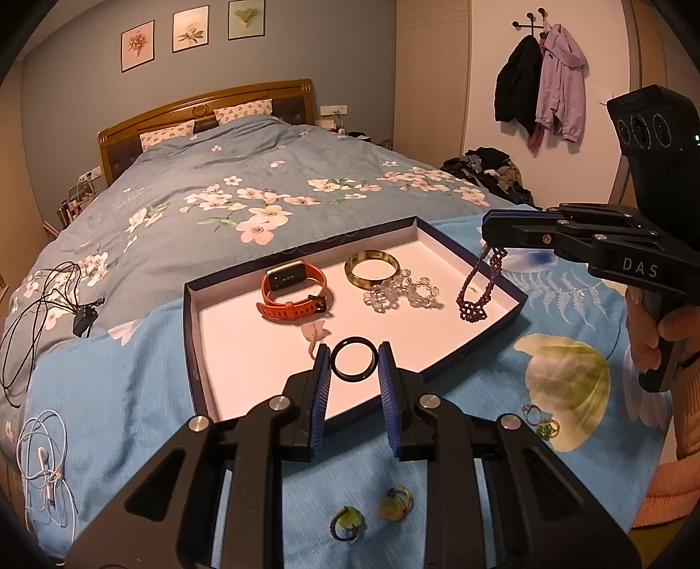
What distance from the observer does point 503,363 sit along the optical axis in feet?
0.672

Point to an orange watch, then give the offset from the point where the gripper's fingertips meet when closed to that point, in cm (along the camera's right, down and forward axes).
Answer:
(293, 291), offset (-6.2, -2.6, 14.6)

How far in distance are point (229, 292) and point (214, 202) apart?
0.419m

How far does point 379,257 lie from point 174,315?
9.67 inches

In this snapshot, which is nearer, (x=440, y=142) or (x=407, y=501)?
(x=407, y=501)

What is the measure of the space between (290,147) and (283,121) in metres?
0.677

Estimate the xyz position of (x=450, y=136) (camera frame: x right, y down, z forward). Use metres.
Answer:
(0.770, -1.150, 1.800)

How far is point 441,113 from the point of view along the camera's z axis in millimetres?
1779

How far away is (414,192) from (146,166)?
1518mm

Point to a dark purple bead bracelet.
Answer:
[477,289]

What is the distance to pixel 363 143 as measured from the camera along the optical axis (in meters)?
1.239

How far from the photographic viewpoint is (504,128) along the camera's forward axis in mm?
1359

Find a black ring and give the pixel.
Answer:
[354,361]

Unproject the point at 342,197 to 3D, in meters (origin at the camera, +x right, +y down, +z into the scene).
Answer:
(-0.028, -0.224, 0.686)

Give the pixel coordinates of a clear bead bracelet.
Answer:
(401, 289)

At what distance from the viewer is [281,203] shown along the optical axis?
0.600 metres

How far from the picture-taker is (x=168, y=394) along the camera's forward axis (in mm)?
173

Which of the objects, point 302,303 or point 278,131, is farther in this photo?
point 278,131

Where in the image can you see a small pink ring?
[315, 332]

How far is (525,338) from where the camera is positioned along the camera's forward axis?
224mm

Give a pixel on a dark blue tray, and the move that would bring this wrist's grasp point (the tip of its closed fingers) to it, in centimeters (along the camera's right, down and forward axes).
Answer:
(192, 352), offset (-12.9, 2.1, 5.3)

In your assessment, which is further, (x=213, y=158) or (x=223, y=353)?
(x=213, y=158)

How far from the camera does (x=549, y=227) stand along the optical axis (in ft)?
0.380
